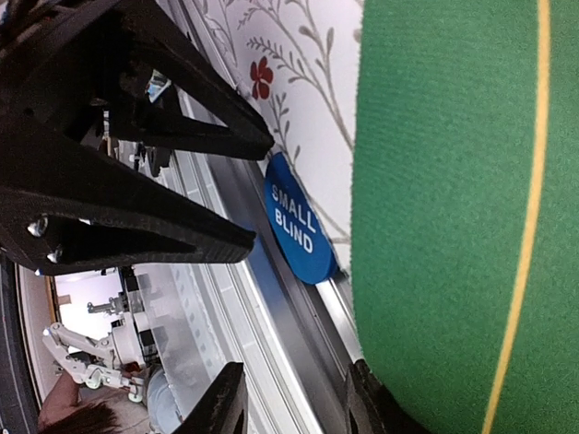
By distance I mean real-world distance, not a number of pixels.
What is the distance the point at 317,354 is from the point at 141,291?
511 mm

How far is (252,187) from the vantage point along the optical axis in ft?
0.460

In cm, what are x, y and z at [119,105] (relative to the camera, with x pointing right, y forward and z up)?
(-7.0, 11.1, 4.6)

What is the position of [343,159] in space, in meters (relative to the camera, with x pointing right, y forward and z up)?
(0.012, 0.070, 0.013)

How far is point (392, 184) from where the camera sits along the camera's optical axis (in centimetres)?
5.6

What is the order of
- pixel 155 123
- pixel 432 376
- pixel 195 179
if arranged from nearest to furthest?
pixel 432 376
pixel 155 123
pixel 195 179

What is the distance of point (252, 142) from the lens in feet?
0.382

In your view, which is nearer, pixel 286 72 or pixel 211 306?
pixel 286 72

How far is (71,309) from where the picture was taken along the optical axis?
2435 millimetres

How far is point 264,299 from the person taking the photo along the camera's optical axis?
116 mm

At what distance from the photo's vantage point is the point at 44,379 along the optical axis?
1.983 metres

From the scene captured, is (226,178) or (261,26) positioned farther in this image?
(226,178)

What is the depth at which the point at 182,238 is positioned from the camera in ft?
0.270

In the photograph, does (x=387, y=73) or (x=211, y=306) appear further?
(x=211, y=306)

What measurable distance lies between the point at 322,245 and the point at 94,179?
6.7 centimetres

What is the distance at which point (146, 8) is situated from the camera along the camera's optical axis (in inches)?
3.35

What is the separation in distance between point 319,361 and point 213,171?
93mm

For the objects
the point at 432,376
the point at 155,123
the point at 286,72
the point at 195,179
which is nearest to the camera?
the point at 432,376

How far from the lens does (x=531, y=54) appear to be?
0.031 metres

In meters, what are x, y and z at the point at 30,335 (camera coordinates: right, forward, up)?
(-2.362, 2.052, -1.090)

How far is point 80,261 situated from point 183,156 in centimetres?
9.8

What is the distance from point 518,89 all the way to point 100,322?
3.145 meters

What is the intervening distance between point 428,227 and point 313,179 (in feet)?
0.117
